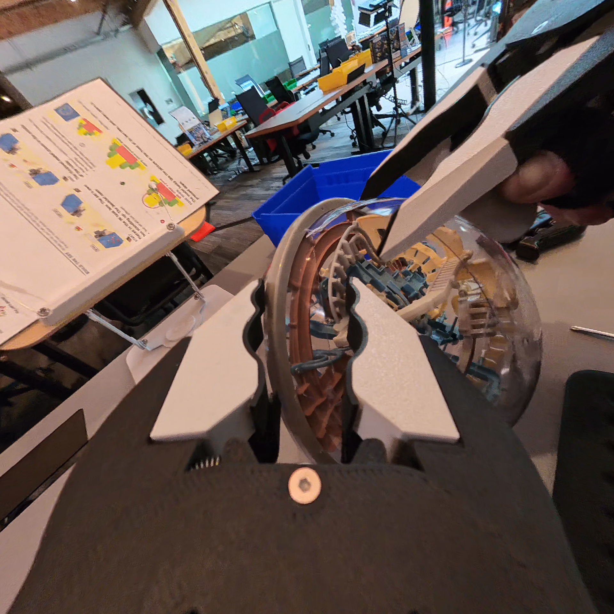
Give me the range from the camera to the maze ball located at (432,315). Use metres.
0.151 m
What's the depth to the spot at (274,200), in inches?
21.7 in
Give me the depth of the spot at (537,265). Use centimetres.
31.7 cm
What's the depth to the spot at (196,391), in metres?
0.072 m
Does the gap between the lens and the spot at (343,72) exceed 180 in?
no
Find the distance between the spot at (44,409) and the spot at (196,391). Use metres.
2.670 m
